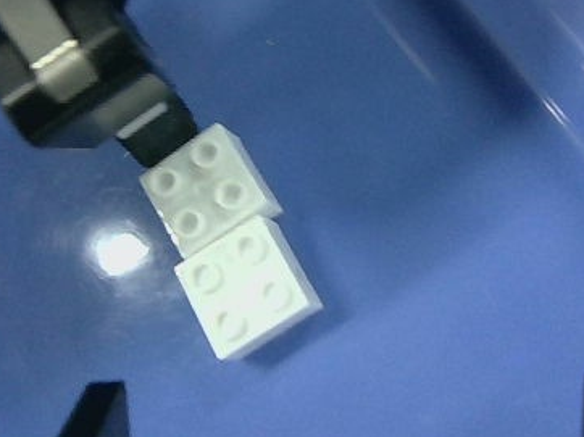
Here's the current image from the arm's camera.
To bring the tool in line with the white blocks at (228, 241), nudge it left.
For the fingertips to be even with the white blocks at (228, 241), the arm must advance 6.9 cm.
